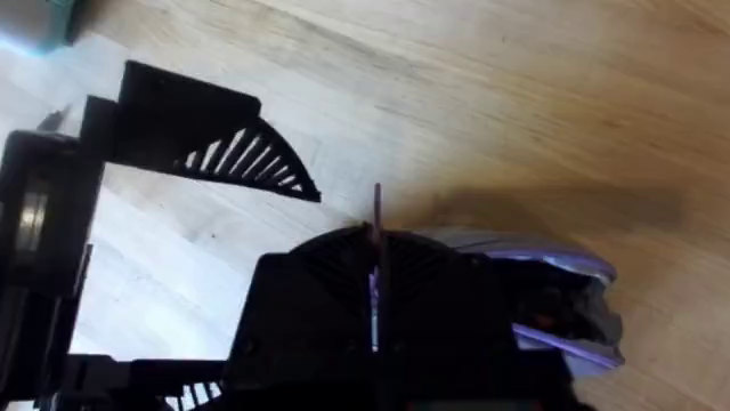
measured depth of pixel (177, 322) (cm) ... 38.9
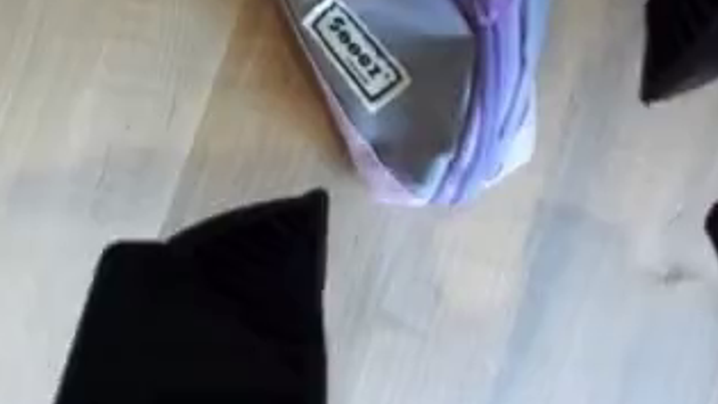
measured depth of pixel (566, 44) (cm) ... 33.6
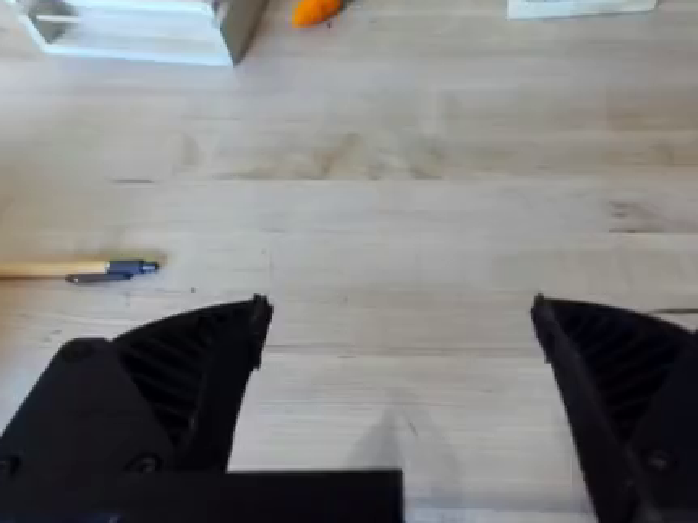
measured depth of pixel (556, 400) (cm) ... 34.8
